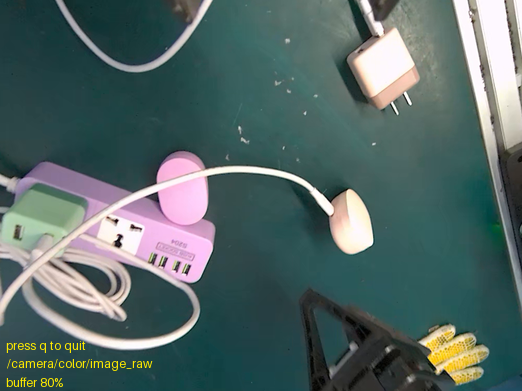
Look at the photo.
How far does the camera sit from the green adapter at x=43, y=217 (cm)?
26.6

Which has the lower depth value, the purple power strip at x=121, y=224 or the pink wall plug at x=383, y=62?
pink wall plug

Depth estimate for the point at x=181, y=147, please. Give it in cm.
31.9

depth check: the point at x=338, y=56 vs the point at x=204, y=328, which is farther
point at x=204, y=328

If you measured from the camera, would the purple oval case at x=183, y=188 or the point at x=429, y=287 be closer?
purple oval case at x=183, y=188

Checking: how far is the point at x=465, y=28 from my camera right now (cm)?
28.6

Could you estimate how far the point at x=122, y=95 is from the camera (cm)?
29.8

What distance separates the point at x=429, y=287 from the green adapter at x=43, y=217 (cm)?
40.1

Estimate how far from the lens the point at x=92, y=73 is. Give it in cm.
28.9

